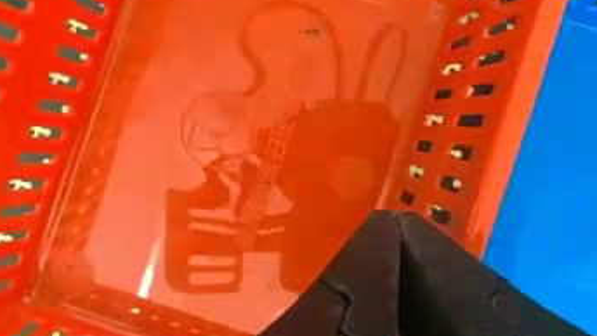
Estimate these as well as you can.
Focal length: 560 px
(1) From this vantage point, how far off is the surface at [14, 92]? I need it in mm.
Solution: around 145 mm
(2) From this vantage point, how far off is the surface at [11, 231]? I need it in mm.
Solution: around 165 mm
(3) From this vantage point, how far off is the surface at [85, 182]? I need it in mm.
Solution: around 180 mm
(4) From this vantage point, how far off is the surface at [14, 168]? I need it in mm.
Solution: around 157 mm
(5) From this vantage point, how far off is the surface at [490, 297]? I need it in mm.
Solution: around 69 mm
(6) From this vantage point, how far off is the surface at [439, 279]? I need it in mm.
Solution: around 76 mm
